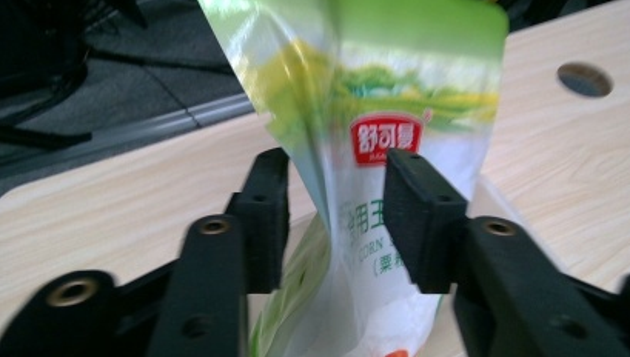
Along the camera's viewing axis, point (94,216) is 26.6 cm out.
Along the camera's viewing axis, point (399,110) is 13.0 cm out.
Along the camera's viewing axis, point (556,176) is 27.3 cm out.
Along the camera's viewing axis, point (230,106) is 113.8 cm out.
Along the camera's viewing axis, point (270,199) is 8.0 cm out.
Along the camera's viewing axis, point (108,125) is 111.5 cm out.
